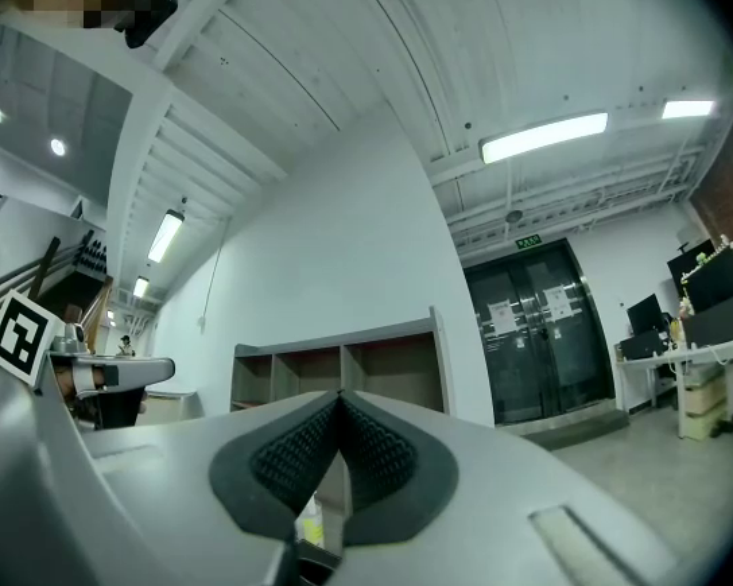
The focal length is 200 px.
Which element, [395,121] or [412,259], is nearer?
[412,259]

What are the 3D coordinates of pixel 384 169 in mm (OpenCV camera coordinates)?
(98, -603, 913)

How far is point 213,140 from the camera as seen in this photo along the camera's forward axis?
1.172m

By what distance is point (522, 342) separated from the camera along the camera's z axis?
249.2 centimetres

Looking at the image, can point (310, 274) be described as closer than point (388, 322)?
No

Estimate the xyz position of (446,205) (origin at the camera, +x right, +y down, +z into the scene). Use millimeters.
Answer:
(909, -974, 2145)

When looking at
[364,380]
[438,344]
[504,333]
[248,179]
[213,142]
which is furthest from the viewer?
[504,333]

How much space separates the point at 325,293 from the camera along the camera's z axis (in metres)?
0.821

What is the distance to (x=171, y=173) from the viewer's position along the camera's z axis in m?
1.276

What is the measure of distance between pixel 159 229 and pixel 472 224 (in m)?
3.470

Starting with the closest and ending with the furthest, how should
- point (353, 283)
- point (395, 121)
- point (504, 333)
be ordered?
1. point (353, 283)
2. point (395, 121)
3. point (504, 333)

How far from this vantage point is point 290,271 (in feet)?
3.262

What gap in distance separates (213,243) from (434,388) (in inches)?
104.55

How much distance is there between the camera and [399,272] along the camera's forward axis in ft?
2.258

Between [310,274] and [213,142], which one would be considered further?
[213,142]

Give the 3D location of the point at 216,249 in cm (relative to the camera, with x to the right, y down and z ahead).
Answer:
(-162.0, -47.9, 184.9)

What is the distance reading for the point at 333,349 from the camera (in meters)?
0.608

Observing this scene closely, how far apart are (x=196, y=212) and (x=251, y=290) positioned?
5.352 ft

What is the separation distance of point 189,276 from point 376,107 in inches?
117.33

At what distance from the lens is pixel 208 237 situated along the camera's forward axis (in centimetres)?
216.4

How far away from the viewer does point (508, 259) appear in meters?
2.913

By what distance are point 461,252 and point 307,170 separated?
2481 mm

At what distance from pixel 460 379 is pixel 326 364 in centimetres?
42.9
